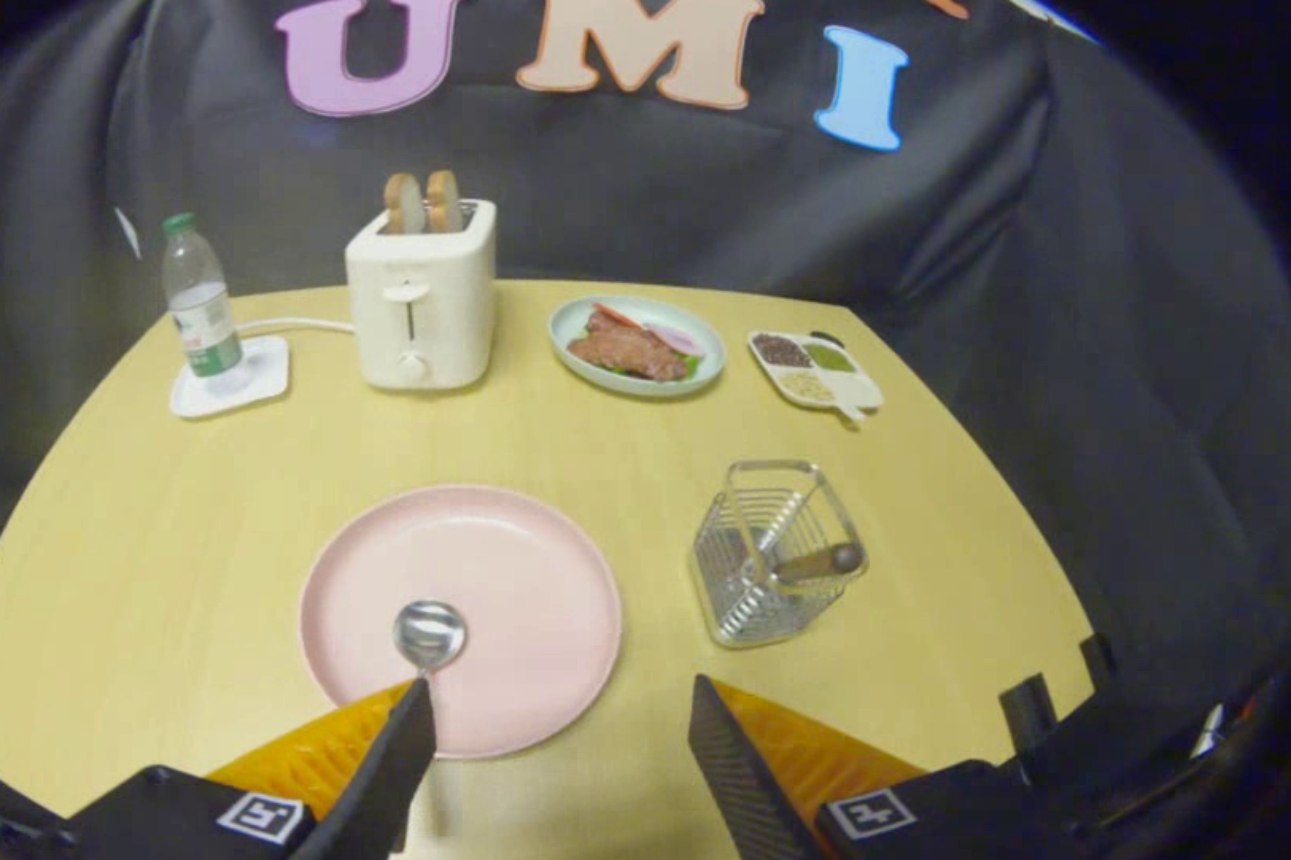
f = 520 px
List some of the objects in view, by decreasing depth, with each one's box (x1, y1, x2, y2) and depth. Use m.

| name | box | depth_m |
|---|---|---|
| light blue plate | [549, 294, 727, 397] | 0.580 |
| white divided tray | [747, 332, 884, 424] | 0.568 |
| sliced meat | [568, 313, 688, 382] | 0.524 |
| bread slice | [428, 170, 464, 234] | 0.412 |
| bread slice | [383, 173, 426, 234] | 0.398 |
| white toaster | [345, 200, 498, 389] | 0.397 |
| green plastic bottle | [162, 213, 243, 377] | 0.356 |
| metal wire basket | [692, 459, 866, 647] | 0.353 |
| pink plate | [299, 485, 622, 758] | 0.334 |
| metal spoon | [393, 599, 467, 674] | 0.299 |

